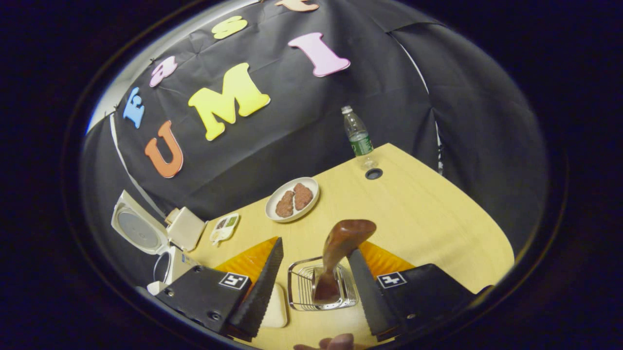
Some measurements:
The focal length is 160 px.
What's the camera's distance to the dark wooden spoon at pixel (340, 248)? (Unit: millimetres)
around 104 millimetres

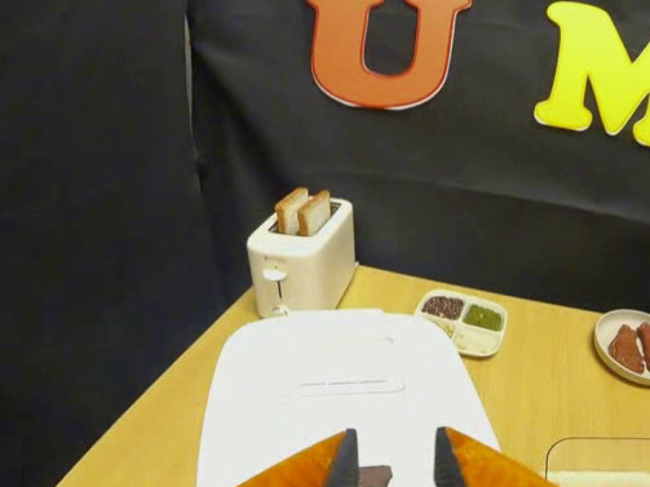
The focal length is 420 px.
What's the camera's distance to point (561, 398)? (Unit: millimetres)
around 444 millimetres

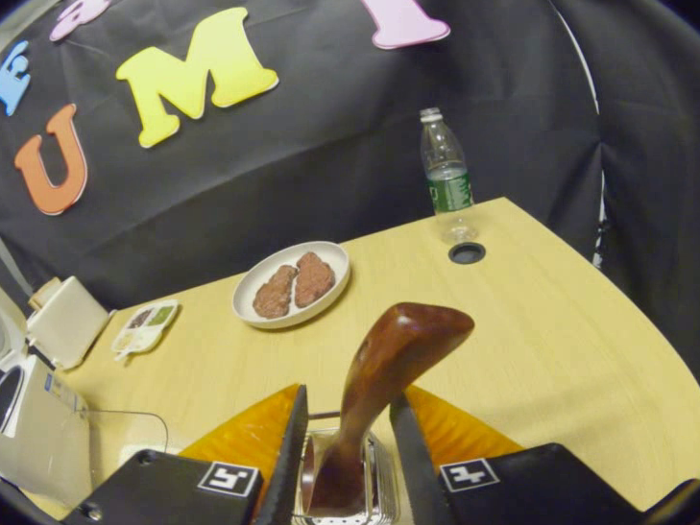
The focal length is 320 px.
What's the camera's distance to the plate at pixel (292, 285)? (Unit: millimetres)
around 497 millimetres

